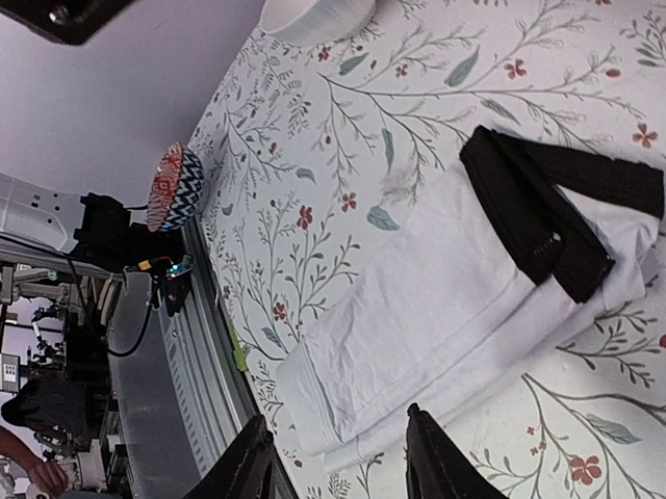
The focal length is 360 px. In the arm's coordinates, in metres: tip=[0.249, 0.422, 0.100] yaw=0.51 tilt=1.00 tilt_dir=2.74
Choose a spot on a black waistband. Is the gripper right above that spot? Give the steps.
Black waistband: pixel (542, 231)
Spot straight below the gripper: (450, 395)
Error right in the image ≈ 0.050 m
Error up in the image ≈ 0.064 m
Image right, in the arm's axes = (cos(yaw), sin(yaw)) = (cos(0.51), sin(0.51)) = (0.873, 0.488)
Image up, in the arm's axes = (-sin(yaw), cos(yaw)) = (-0.488, 0.873)
Move = error right * image right + error up * image up = 0.050 * (0.873, 0.488) + 0.064 * (-0.488, 0.873) = (0.012, 0.080) m
Goal = tip + move = (0.249, 0.422) + (0.012, 0.080) = (0.261, 0.502) m
Length of the move = sqrt(0.012^2 + 0.080^2) = 0.081 m
Lined up (within 0.02 m)? 0.081 >= 0.02, so no
